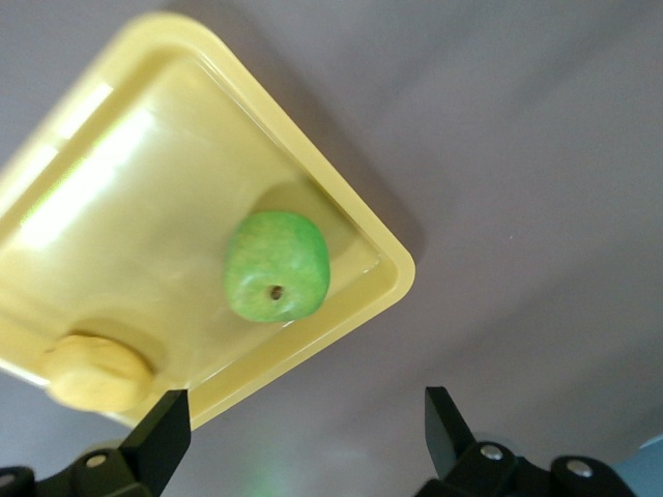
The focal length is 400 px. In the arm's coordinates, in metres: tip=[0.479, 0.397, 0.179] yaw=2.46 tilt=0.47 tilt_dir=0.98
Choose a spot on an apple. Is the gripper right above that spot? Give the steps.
Apple: at (277, 258)
Going straight down, the gripper lands at: (306, 201)
Gap right in the image ≈ -0.020 m
Gap up in the image ≈ -0.011 m
Image right, in the arm's axes = (cos(yaw), sin(yaw)) = (cos(2.46), sin(2.46)) = (-0.777, 0.630)
Image up, in the arm's axes = (-sin(yaw), cos(yaw)) = (-0.630, -0.777)
Move = gap right × image right + gap up × image up = -0.020 × (-0.777, 0.630) + (-0.011) × (-0.630, -0.777) = (0.022, -0.004) m
Target = tip + move = (0.479, 0.397) + (0.022, -0.004) = (0.501, 0.393) m
Distance to move = √(0.022² + (-0.004)²) = 0.022 m
Lined up (within 0.02 m)? 0.022 ≥ 0.02, so no
